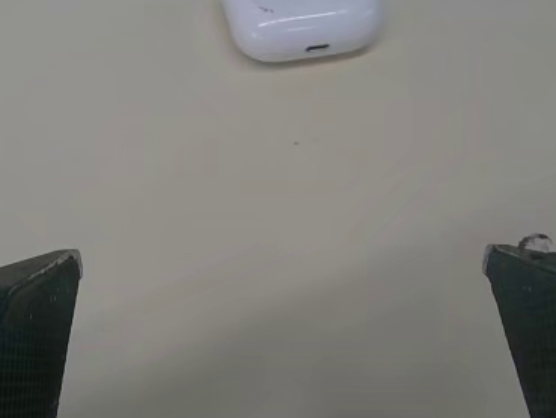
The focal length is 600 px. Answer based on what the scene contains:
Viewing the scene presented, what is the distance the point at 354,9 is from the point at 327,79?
2.4 centimetres

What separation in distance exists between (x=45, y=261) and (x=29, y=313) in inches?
0.65

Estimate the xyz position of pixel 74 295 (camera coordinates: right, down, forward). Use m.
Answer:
(-0.034, 0.014, 0.096)

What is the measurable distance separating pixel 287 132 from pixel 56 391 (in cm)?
11.6

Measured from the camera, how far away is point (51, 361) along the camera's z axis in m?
0.08

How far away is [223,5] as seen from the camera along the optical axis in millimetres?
201

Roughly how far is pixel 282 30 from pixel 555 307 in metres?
0.13

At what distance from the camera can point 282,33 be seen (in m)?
0.19

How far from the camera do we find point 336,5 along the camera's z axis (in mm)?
194

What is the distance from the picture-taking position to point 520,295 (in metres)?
0.09

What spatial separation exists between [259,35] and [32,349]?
138mm

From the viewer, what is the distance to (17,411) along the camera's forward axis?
69mm

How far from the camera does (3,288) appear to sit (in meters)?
0.07

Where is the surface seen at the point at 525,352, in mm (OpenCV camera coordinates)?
(37, 22, 91)

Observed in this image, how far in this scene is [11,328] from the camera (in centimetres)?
6.9

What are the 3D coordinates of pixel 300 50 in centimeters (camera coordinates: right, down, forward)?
(0.7, -5.1, 19.2)

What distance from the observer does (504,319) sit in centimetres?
9.8
